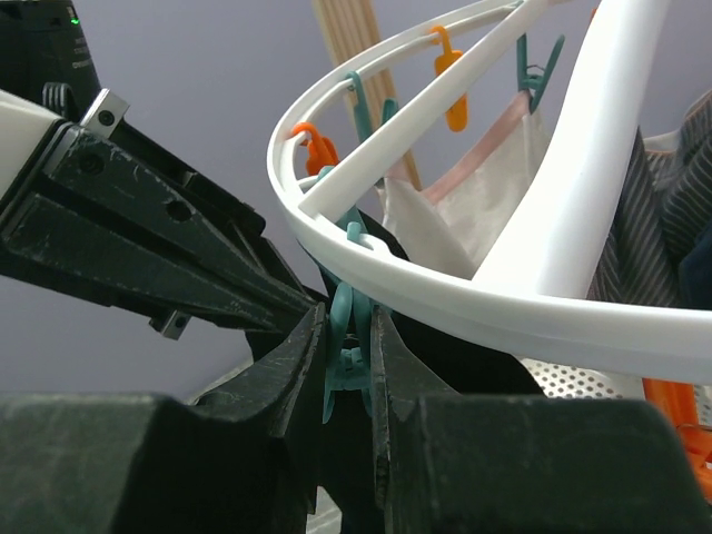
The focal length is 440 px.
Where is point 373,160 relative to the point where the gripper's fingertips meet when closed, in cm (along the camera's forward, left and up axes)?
(1.2, -0.8, 5.7)

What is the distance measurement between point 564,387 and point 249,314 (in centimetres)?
46.5

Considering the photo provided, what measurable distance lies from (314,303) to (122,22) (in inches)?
23.62

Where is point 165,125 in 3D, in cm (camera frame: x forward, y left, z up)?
(64.6, 29.7, 20.8)

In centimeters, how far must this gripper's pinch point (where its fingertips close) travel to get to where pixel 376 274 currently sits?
3.6

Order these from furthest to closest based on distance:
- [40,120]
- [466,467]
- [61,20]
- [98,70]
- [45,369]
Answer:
[45,369] → [98,70] → [61,20] → [40,120] → [466,467]

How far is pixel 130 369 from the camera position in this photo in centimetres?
73.5

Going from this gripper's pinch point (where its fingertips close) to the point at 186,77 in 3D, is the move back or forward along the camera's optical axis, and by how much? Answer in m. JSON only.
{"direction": "forward", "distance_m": 0.491}

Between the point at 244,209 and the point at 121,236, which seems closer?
the point at 121,236

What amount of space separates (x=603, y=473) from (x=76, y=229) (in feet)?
0.575

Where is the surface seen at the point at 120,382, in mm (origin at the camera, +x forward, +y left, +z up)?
(733, 413, -199)

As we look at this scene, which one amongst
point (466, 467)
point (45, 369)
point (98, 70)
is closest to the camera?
point (466, 467)

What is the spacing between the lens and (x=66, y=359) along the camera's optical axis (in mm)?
679

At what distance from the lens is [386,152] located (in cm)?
16.4

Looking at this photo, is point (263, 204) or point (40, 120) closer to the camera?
point (40, 120)

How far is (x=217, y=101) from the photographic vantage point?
67.3cm

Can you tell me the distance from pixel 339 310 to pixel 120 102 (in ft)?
0.407

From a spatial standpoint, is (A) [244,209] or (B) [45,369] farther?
(B) [45,369]

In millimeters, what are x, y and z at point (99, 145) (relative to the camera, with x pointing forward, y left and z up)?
(155, 95, 43)

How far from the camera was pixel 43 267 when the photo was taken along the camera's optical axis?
0.158 m

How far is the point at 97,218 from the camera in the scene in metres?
0.159

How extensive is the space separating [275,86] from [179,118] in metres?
0.161

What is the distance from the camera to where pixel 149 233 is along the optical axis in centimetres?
16.6

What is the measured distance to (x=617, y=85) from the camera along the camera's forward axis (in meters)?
0.152

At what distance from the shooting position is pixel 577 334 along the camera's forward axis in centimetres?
9.3

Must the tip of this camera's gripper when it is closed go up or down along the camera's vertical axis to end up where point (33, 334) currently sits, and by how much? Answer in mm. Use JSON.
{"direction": "down", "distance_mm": 85}

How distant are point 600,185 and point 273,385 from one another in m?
0.109
